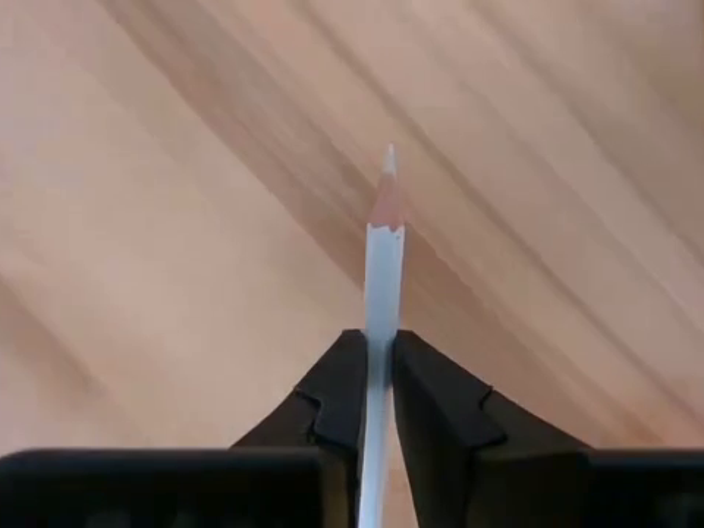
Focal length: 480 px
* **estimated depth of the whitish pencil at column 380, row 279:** 0.101 metres
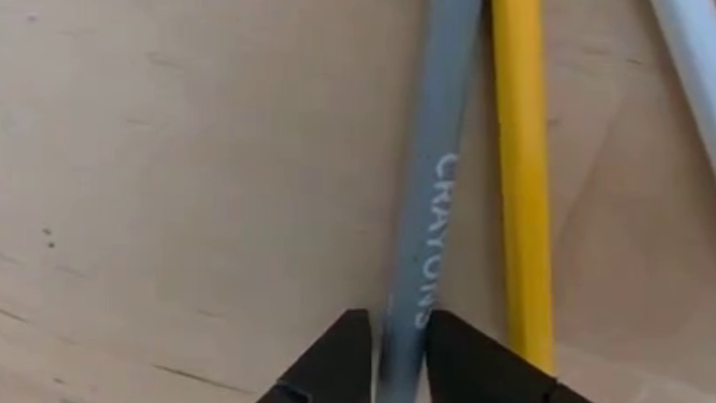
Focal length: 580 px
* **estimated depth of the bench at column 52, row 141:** 0.101 metres
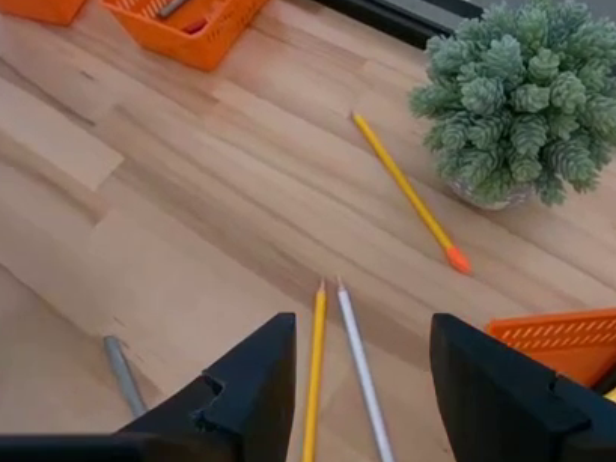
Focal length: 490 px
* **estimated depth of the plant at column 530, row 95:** 0.289 metres
